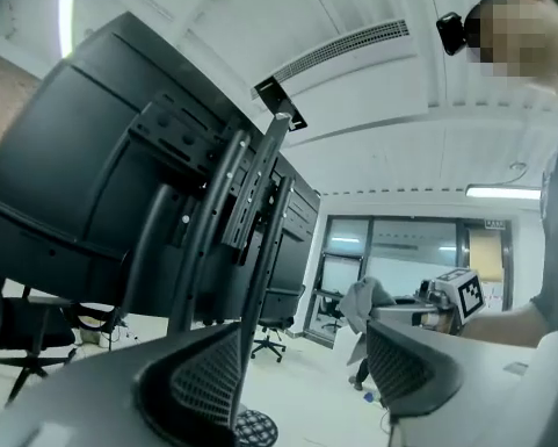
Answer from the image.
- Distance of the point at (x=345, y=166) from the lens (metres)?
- 2.57 metres
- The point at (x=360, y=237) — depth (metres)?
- 3.29 metres
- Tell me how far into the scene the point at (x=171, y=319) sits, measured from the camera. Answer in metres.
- 0.31 metres
